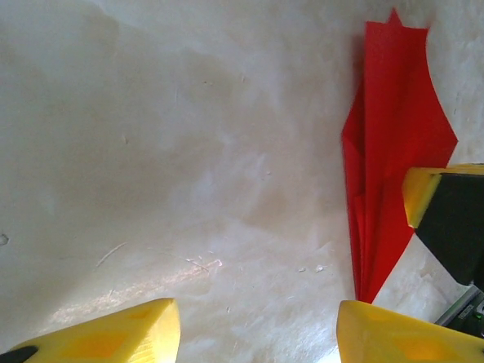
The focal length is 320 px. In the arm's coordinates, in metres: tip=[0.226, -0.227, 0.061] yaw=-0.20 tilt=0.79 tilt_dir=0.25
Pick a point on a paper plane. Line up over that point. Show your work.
Paper plane: at (391, 156)
Where the gripper would land: (176, 270)
Error right in the image: about 0.139 m
Error up in the image: about 0.046 m
Image right, in the arm's axes = (cos(yaw), sin(yaw)) = (cos(-0.20), sin(-0.20)) = (0.980, -0.199)
Image up, in the arm's axes = (-sin(yaw), cos(yaw)) = (0.199, 0.980)
Move = error right * image right + error up * image up = 0.139 * (0.980, -0.199) + 0.046 * (0.199, 0.980) = (0.145, 0.017) m
New position = tip + move = (0.226, -0.227) + (0.145, 0.017) = (0.371, -0.210) m
Length of the move = sqrt(0.145^2 + 0.017^2) = 0.146 m
Lined up before moving (within 0.02 m)? 0.146 >= 0.02, so no
